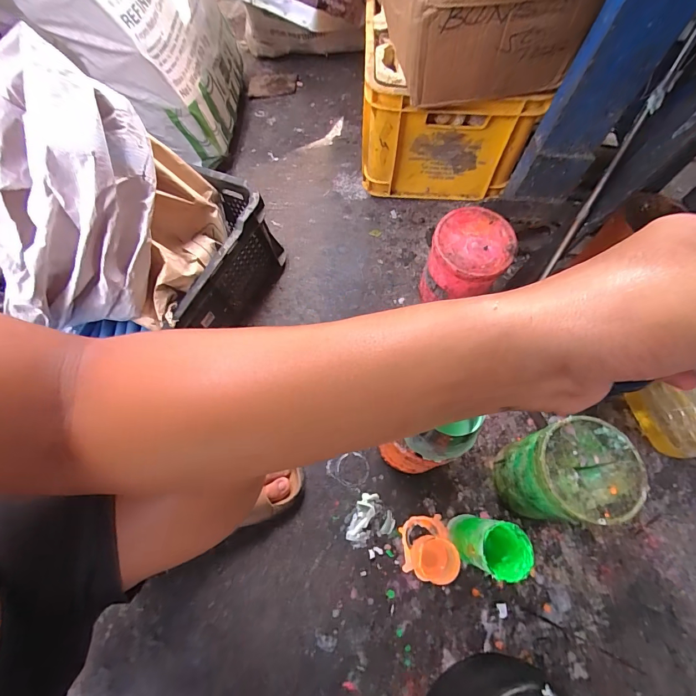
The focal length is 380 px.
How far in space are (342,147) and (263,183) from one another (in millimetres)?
216

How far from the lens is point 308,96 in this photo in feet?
3.33

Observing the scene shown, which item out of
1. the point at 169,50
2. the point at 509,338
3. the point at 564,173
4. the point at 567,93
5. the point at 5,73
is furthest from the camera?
the point at 169,50

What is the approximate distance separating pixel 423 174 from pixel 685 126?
1.456 feet

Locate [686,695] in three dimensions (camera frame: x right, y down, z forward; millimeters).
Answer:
(479, 491, 532)

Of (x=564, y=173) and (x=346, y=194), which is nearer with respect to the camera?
(x=564, y=173)

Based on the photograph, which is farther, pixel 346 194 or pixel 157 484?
pixel 346 194

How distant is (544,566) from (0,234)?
0.98 m

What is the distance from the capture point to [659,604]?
57.1 centimetres

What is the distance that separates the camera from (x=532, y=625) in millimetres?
560

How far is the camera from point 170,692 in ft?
1.80

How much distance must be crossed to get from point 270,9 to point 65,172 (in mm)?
686

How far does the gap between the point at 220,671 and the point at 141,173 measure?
0.72m

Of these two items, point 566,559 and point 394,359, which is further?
point 566,559

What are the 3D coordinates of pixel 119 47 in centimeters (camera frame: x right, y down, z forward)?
(-41.6, -54.8, 68.6)

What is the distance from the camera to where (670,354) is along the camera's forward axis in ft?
0.42

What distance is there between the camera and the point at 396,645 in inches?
21.66

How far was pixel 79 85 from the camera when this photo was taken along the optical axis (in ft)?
1.51

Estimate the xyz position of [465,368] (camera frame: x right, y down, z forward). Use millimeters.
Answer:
(48, 9, 154)

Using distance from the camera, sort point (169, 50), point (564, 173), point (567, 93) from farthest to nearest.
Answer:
point (169, 50), point (564, 173), point (567, 93)

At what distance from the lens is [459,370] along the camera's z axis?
6.10 inches

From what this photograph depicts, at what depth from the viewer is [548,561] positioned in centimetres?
59.4

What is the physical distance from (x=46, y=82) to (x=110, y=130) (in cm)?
7.3
